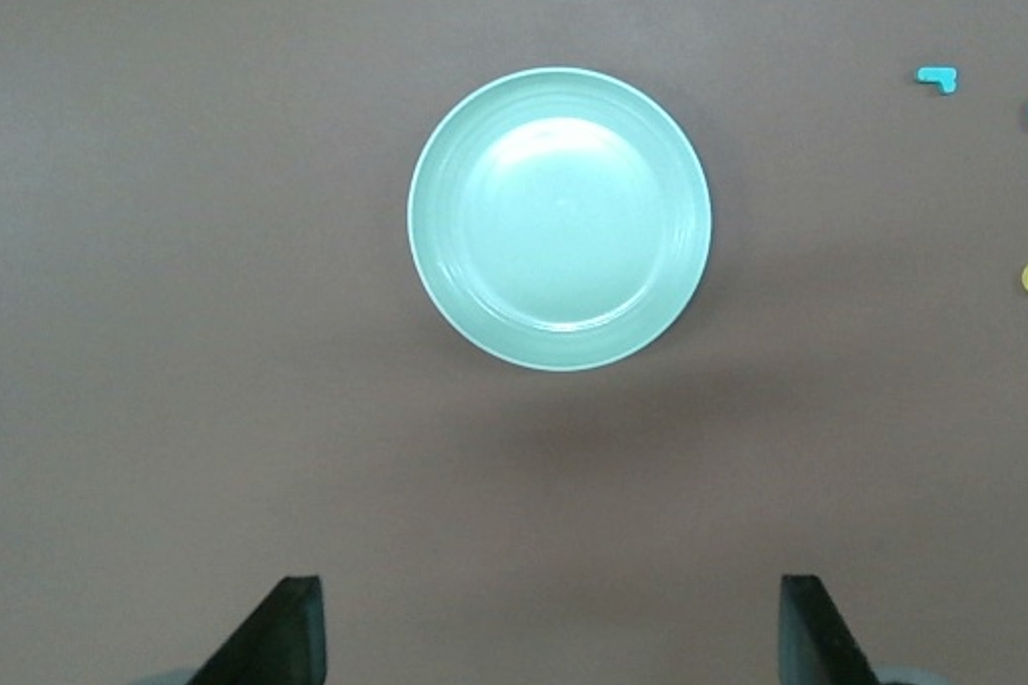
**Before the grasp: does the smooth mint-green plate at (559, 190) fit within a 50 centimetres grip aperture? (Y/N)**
Y

